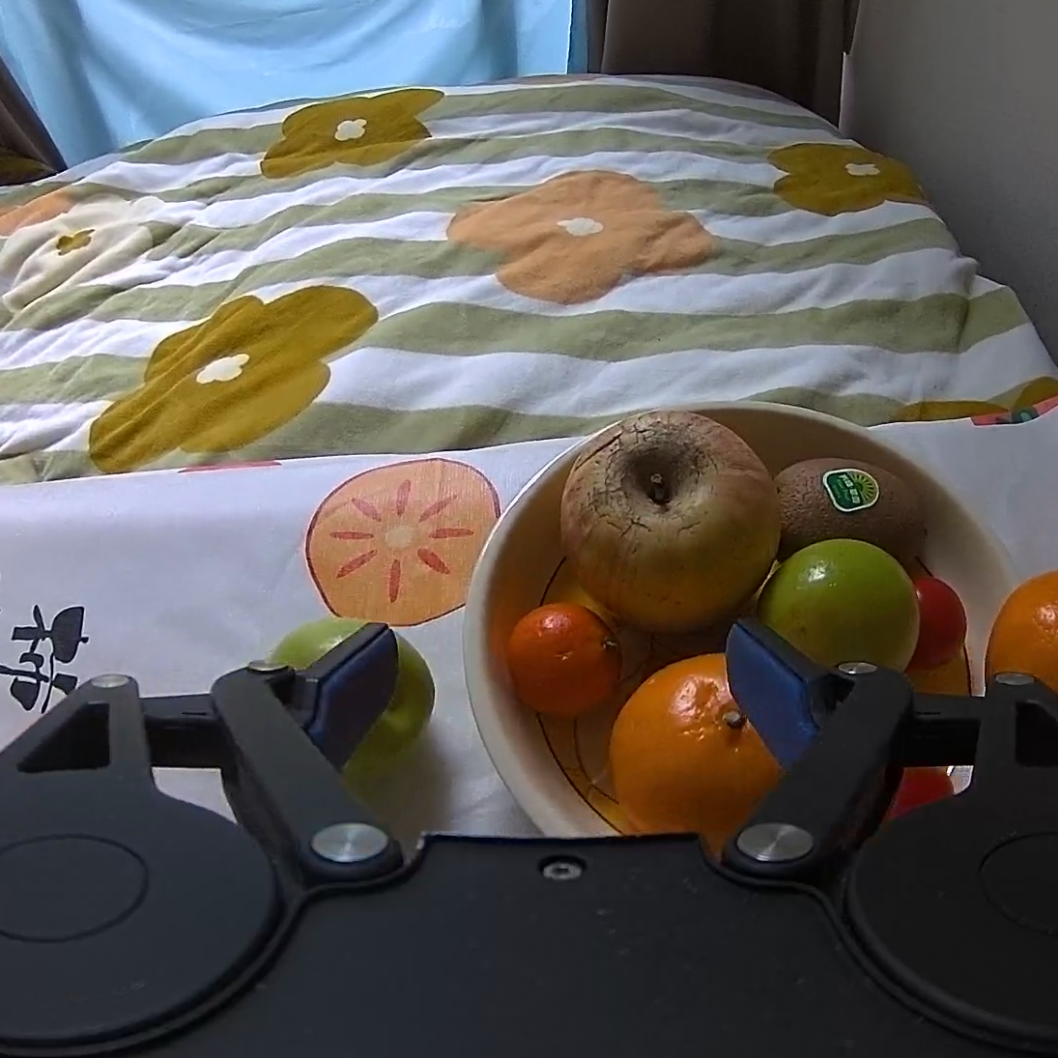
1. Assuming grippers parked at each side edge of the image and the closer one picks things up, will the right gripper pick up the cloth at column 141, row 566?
No
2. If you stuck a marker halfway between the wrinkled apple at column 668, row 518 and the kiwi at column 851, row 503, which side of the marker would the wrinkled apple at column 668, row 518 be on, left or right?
Left
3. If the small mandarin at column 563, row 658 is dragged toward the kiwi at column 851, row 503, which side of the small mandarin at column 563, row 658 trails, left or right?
Left
